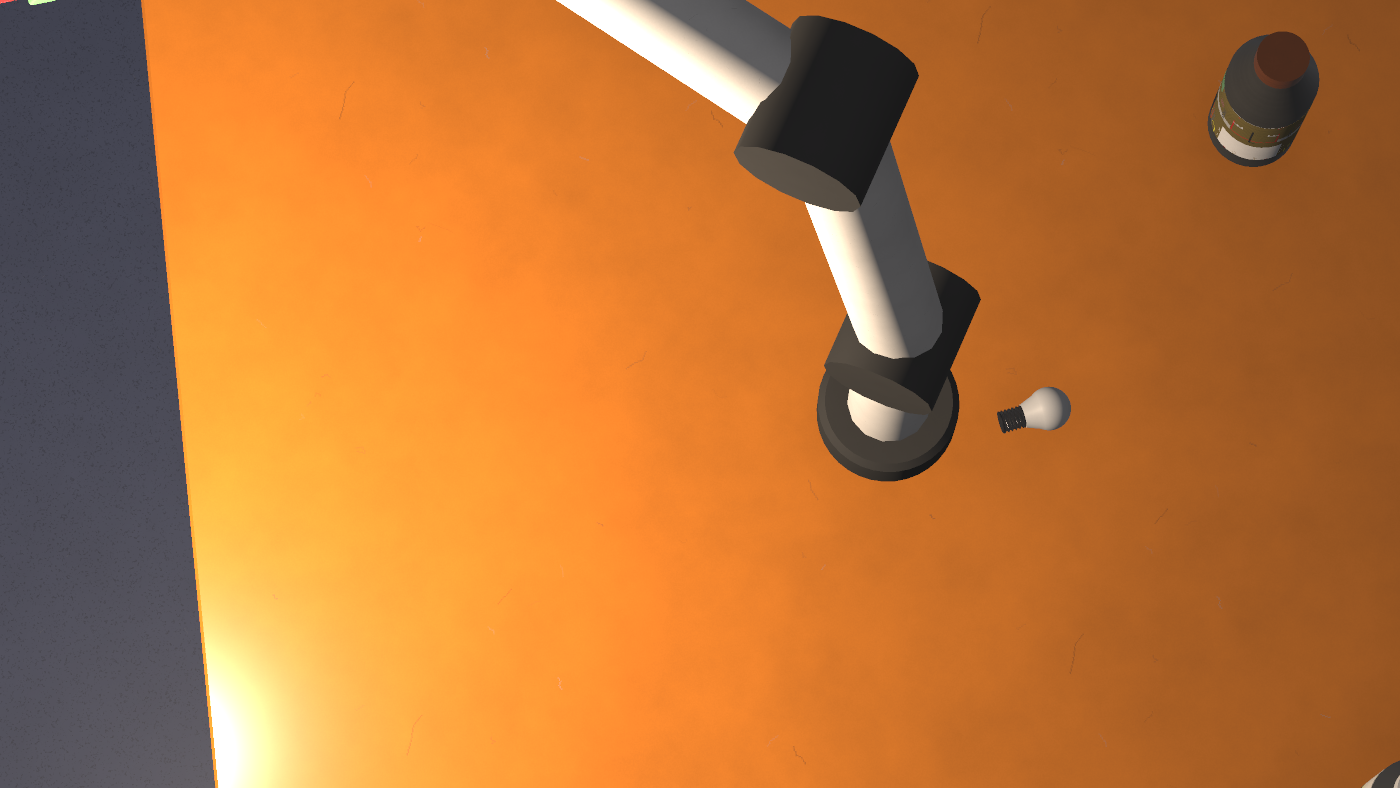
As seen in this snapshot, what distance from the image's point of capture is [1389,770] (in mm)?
2098

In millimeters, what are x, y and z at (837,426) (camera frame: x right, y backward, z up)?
(80, -2195, -19)

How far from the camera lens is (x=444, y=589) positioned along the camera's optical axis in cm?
221.0

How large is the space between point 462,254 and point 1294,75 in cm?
50.0

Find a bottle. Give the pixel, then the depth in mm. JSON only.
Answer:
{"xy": [1263, 99], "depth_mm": 2167}

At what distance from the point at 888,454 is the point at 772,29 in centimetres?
51.3

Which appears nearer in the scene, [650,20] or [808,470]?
[650,20]

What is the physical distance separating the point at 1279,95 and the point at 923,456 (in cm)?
29.0

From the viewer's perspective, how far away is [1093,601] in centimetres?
220.7

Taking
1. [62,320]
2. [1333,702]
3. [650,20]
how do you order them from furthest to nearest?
[62,320] → [1333,702] → [650,20]

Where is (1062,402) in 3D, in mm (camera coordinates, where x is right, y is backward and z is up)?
(211, -2210, -5)

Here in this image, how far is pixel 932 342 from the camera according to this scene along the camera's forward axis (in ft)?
6.584

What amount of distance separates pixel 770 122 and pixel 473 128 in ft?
1.952

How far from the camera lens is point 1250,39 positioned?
2190mm

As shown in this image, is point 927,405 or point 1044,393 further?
point 1044,393

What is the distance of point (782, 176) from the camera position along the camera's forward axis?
68.07 inches

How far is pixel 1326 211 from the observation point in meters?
2.260

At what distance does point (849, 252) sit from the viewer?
6.048ft
